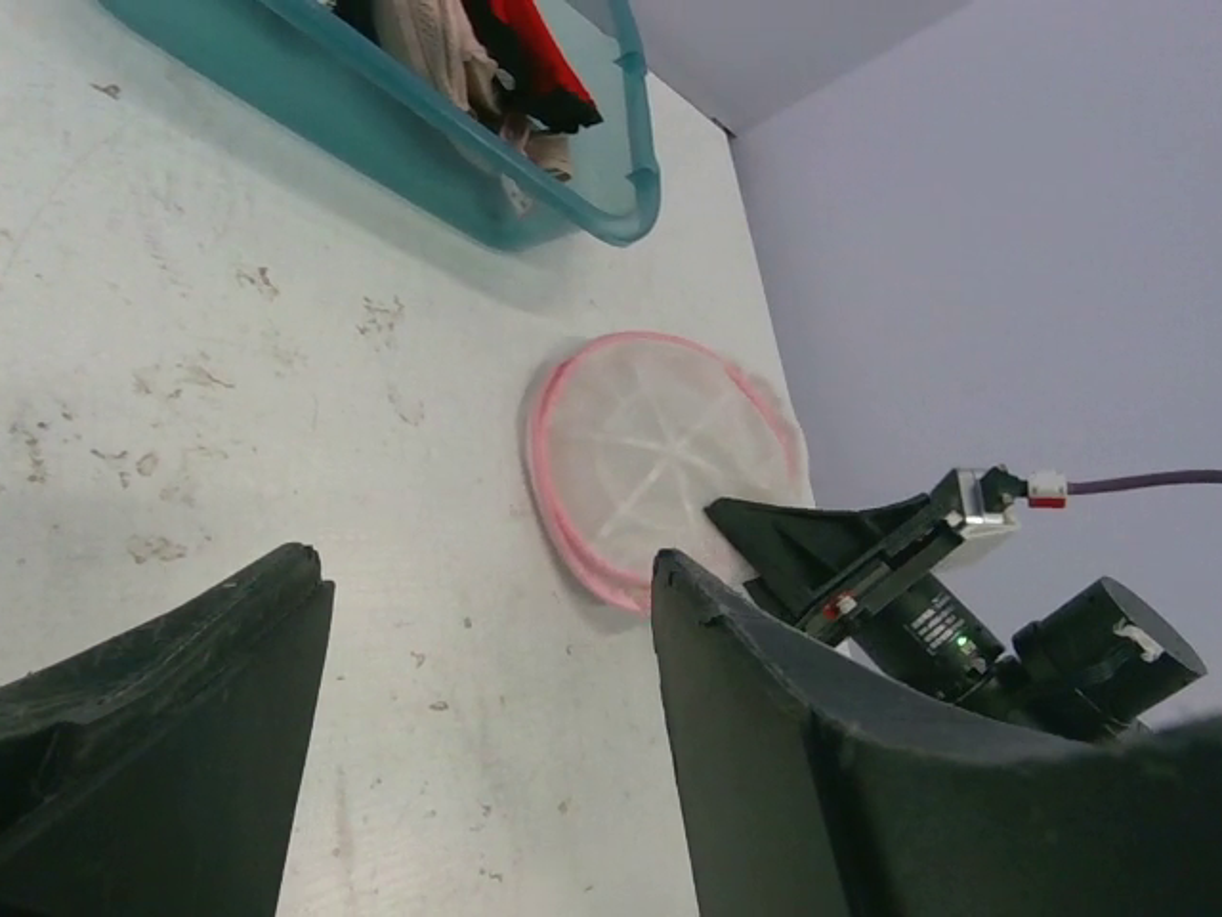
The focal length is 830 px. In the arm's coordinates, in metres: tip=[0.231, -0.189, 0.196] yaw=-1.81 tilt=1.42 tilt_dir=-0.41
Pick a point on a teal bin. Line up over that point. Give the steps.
Teal bin: pixel (283, 56)
Spot straight below the gripper: (62, 690)
Offset right in the image ≈ 0.010 m
Offset up in the image ≈ 0.271 m
Image right, in the arm's axes = (cos(yaw), sin(yaw)) = (cos(-1.81), sin(-1.81)) = (-0.237, -0.972)
Image up, in the arm's axes = (-sin(yaw), cos(yaw)) = (0.972, -0.237)
Move = offset right × image right + offset up × image up = 0.010 × (-0.237, -0.972) + 0.271 × (0.972, -0.237) = (0.261, -0.074) m
Goal = tip + move = (0.231, -0.189) + (0.261, -0.074) = (0.492, -0.263) m
Distance to move = √(0.261² + (-0.074)²) = 0.271 m
Already lined up (within 0.02 m)? 0.271 ≥ 0.02, so no
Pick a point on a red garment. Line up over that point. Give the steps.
Red garment: pixel (554, 100)
Spot straight below the gripper: (62, 690)
Offset right in the image ≈ 0.154 m
Offset up in the image ≈ 0.341 m
Image right, in the arm's axes = (cos(yaw), sin(yaw)) = (cos(-1.81), sin(-1.81)) = (-0.237, -0.972)
Image up, in the arm's axes = (-sin(yaw), cos(yaw)) = (0.972, -0.237)
Move = offset right × image right + offset up × image up = 0.154 × (-0.237, -0.972) + 0.341 × (0.972, -0.237) = (0.295, -0.231) m
Goal = tip + move = (0.231, -0.189) + (0.295, -0.231) = (0.526, -0.420) m
Distance to move = √(0.295² + (-0.231)²) = 0.375 m
Already lined up (within 0.02 m)? 0.375 ≥ 0.02, so no
